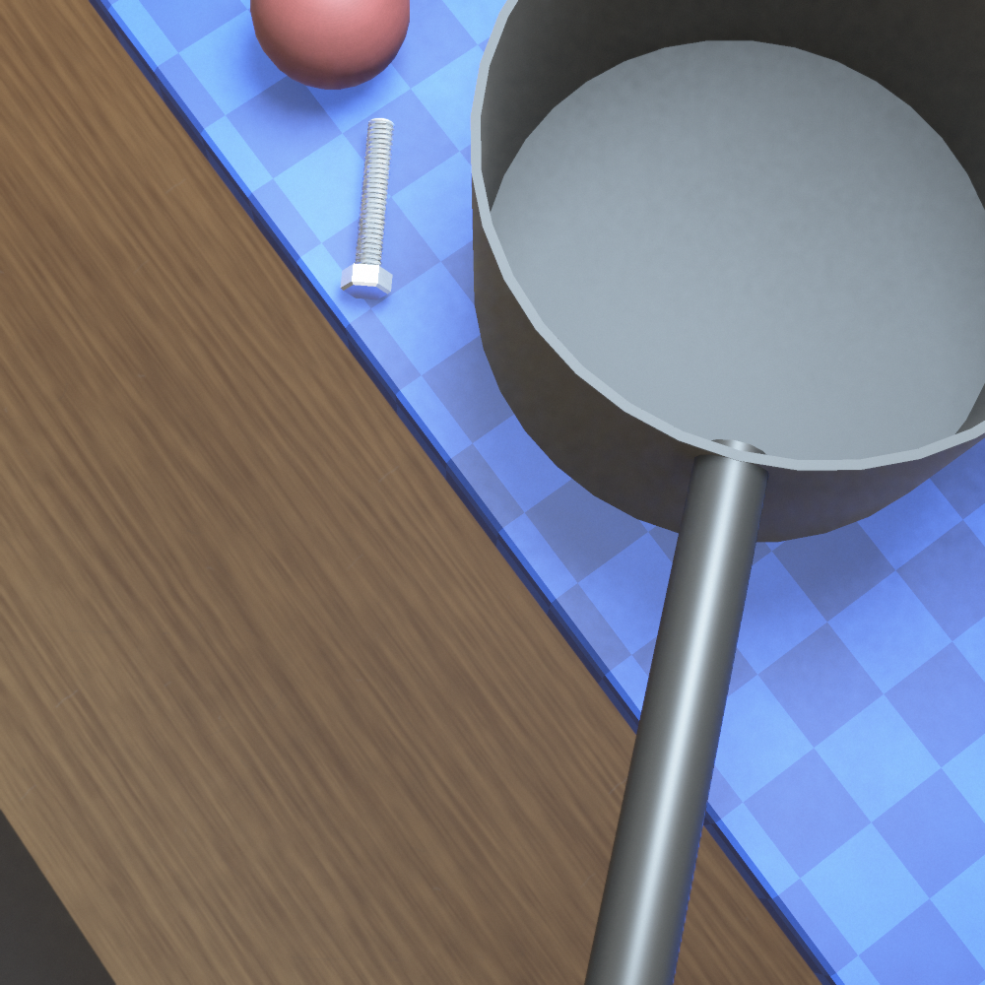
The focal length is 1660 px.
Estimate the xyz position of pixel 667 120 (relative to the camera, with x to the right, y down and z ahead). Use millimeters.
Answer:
(64, -137, 610)

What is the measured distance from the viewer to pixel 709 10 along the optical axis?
597 mm

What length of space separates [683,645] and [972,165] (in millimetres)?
257

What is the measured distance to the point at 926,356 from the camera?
23.30 inches

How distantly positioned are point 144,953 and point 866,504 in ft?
2.947

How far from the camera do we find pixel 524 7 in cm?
50.8

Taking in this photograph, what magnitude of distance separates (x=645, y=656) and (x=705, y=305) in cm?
12.8

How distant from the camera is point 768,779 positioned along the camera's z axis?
22.03 inches

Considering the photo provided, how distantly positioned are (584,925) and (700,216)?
0.808 meters

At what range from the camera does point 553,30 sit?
54.9 cm

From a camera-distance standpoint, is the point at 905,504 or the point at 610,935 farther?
the point at 905,504

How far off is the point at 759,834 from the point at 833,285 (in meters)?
0.197

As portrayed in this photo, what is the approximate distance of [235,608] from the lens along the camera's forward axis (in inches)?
52.41

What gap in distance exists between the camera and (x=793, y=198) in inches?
23.79

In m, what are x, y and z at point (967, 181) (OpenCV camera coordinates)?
(0.174, -0.114, 0.608)

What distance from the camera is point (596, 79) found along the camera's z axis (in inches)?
24.14

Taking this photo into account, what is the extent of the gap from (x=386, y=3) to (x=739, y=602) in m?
0.254

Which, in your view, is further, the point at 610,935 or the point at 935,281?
the point at 935,281

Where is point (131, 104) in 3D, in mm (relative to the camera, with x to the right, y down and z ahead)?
(-312, -335, 1430)

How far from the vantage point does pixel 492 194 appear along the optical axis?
0.588 m
